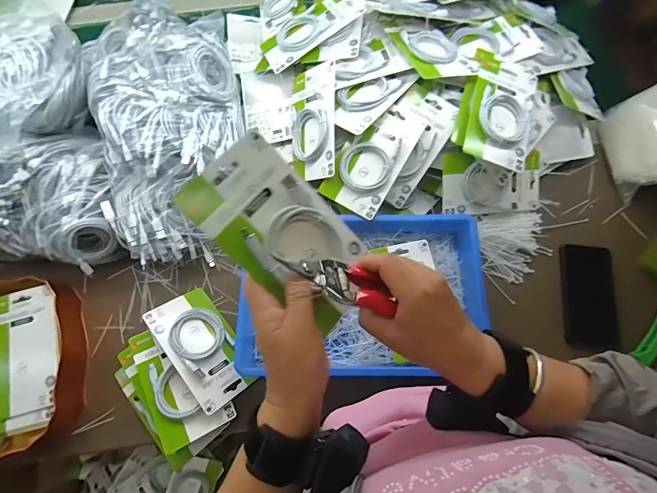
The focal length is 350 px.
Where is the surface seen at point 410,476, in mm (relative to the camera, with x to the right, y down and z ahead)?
(54, 153, 235)

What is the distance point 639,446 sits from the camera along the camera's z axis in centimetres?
21.5

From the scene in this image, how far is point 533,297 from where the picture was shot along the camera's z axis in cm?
58.7

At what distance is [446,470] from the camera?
9.16 inches

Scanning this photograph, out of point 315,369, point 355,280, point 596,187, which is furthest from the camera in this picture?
point 596,187

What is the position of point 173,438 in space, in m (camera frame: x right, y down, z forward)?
(-0.214, 0.265, 0.487)

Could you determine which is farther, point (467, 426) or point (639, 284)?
point (639, 284)

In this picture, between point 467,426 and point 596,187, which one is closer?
point 467,426

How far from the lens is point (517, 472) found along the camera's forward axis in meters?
0.211

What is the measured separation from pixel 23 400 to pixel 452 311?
605 mm

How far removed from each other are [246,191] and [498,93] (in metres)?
0.462

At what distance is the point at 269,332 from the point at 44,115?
0.524 metres

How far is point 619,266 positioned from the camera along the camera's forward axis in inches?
23.32

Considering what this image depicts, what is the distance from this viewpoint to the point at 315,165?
57.3 centimetres

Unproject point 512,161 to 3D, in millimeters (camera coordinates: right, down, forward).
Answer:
(278, -129, 533)

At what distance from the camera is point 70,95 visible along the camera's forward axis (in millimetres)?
537

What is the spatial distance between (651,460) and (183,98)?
0.642m

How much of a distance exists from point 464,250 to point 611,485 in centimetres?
41.3

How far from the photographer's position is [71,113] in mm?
557

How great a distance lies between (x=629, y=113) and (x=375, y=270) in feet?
2.040

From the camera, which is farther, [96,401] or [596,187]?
[596,187]

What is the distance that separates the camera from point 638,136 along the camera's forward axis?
597 millimetres

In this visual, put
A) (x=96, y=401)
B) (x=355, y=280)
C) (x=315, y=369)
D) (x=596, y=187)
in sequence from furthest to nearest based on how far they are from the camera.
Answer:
(x=596, y=187)
(x=96, y=401)
(x=355, y=280)
(x=315, y=369)
